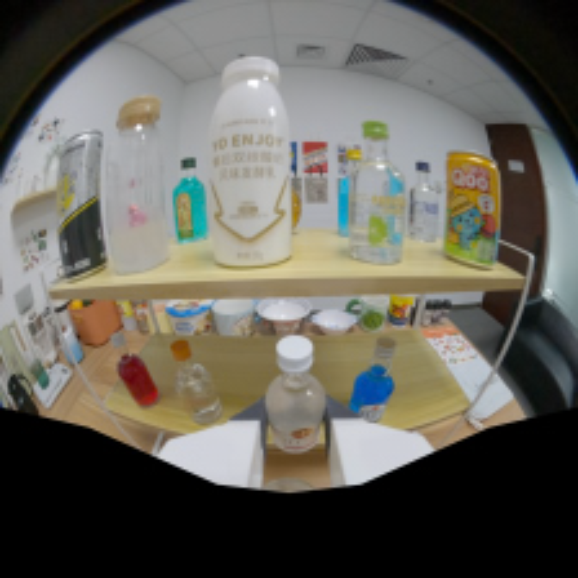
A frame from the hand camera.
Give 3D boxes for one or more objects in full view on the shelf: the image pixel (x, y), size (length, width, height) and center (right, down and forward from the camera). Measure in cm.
clear bottle with orange cap: [194, 385], [3.2, 2.6, 9.8], [-8.8, 9.9, 18.8] cm

